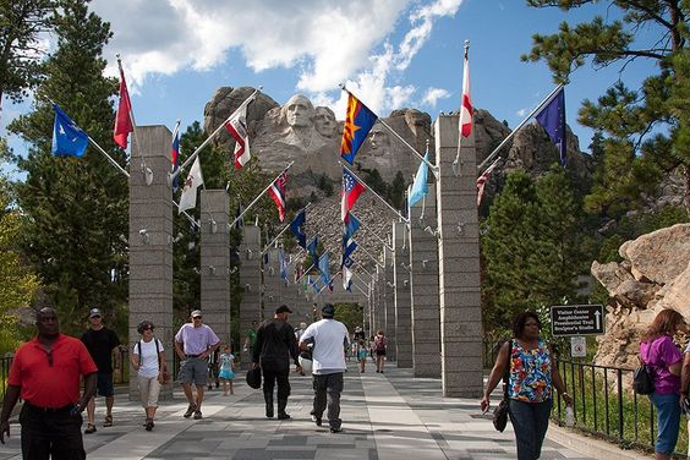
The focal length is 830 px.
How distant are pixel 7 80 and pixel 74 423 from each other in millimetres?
41331

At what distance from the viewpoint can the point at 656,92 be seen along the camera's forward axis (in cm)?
2153

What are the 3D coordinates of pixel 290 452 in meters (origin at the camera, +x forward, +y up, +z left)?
(9.86, -2.66, 0.65)

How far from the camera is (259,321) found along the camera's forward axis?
3547 centimetres

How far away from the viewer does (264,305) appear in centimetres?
4215

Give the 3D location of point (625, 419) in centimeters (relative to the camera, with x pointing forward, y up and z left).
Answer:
(1074, -242, -358)

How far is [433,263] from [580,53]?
26.7ft

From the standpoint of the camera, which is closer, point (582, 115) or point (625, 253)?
point (625, 253)

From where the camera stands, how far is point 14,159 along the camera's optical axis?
133ft

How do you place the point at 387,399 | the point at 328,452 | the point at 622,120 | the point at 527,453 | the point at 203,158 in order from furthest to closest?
the point at 203,158 → the point at 622,120 → the point at 387,399 → the point at 328,452 → the point at 527,453

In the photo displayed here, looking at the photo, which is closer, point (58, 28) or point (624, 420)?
point (624, 420)

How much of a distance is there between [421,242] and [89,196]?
46.3 ft

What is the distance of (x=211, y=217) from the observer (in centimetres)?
2694

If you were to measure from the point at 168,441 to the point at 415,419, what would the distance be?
4.37 metres

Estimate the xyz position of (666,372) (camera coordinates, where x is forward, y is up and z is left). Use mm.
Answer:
(7755, -1312, -2944)

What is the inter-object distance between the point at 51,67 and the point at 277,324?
1235 inches

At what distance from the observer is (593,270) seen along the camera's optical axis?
20653 mm

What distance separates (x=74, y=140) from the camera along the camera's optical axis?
18003mm

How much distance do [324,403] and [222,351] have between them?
1046cm

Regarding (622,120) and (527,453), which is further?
(622,120)

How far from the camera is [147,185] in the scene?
1836 centimetres

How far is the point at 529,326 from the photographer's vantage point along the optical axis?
25.4 feet

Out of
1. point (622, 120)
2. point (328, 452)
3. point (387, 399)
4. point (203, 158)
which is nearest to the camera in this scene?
point (328, 452)
